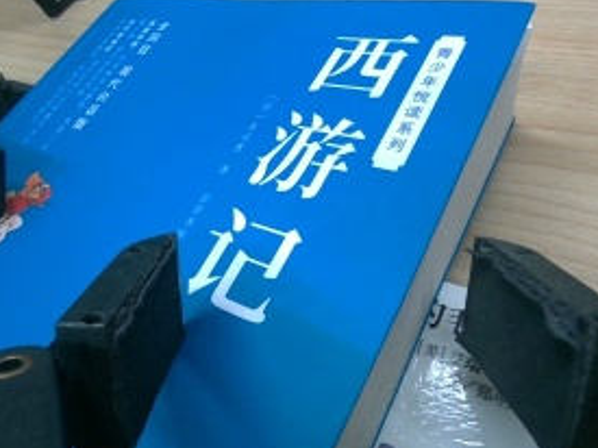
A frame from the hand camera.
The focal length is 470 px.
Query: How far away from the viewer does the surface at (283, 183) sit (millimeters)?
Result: about 102 mm
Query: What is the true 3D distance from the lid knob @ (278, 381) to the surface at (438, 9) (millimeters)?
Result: no lid knob in view
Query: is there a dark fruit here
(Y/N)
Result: N
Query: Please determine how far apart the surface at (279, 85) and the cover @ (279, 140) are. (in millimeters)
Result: about 23 mm
